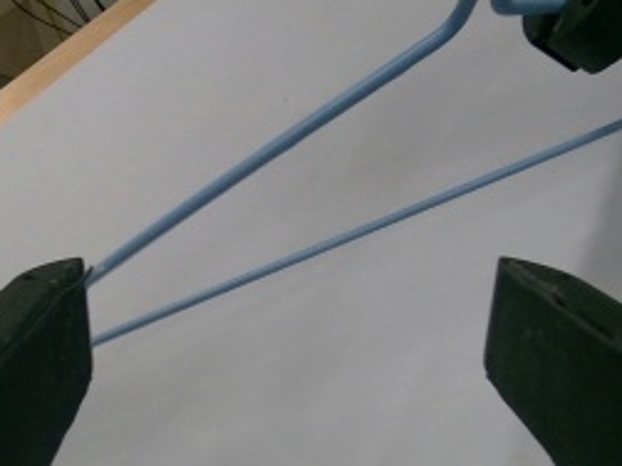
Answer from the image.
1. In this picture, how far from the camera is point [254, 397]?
Approx. 23cm
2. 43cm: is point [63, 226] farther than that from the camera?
No
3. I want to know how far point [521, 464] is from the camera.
Approx. 20cm
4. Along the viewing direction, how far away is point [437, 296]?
Approx. 25cm
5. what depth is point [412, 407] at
Approx. 22cm
